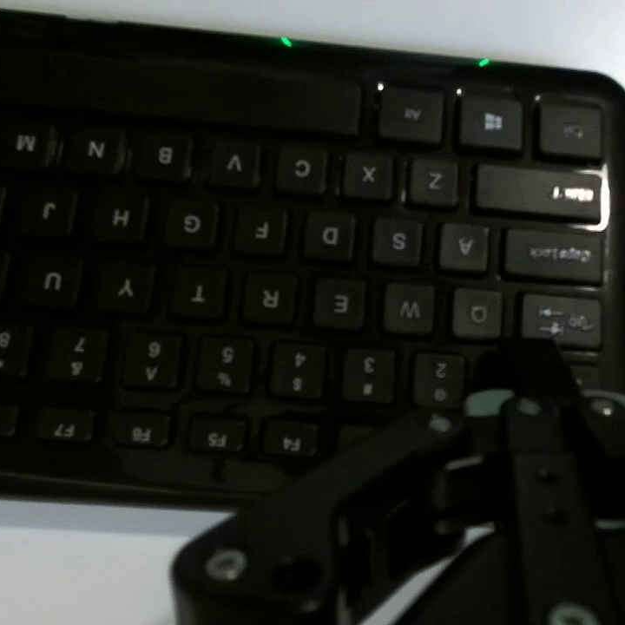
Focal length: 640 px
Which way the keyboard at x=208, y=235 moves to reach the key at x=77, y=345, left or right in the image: left.
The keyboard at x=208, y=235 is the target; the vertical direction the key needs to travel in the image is up.
